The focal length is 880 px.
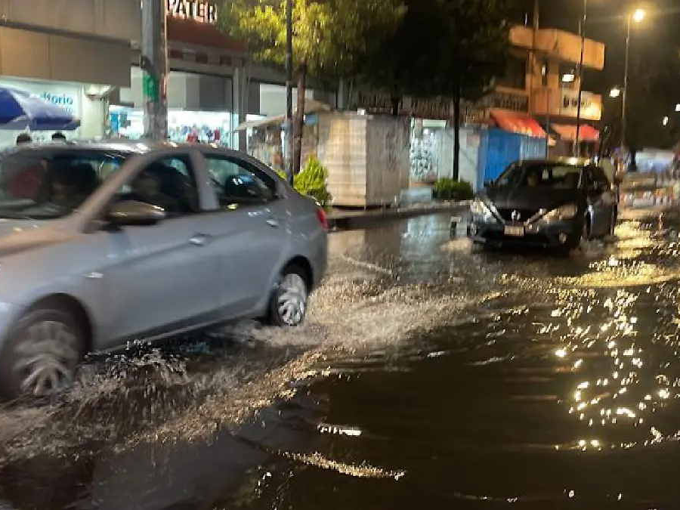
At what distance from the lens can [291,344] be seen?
755cm

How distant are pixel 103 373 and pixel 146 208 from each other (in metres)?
1.28

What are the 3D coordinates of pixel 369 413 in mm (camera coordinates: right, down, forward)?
(197, 1045, 5813)

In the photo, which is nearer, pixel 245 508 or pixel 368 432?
pixel 245 508

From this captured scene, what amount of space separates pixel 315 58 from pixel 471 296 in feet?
39.9

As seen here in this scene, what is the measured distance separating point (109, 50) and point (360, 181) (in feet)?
23.1

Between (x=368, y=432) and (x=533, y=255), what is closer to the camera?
(x=368, y=432)

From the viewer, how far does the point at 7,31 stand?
16418 mm

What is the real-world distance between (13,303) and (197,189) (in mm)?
2073

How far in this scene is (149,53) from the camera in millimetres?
12026

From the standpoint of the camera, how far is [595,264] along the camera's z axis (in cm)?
1334

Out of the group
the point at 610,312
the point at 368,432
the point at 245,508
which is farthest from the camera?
the point at 610,312

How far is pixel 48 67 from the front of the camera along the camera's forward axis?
1730cm

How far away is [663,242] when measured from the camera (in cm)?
1670

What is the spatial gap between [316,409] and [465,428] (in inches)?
39.2

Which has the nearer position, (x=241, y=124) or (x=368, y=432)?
(x=368, y=432)

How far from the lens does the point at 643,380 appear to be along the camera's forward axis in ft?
22.1

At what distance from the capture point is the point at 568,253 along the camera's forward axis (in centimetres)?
1453

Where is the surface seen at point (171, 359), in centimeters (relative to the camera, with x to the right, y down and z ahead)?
(-132, 82, 700)

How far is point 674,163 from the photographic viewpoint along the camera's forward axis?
57467mm

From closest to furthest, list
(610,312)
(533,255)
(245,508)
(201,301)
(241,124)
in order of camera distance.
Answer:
(245,508) → (201,301) → (610,312) → (533,255) → (241,124)

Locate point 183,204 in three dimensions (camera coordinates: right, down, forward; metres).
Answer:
(-1.20, -0.39, 6.86)

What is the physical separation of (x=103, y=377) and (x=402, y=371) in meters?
2.23
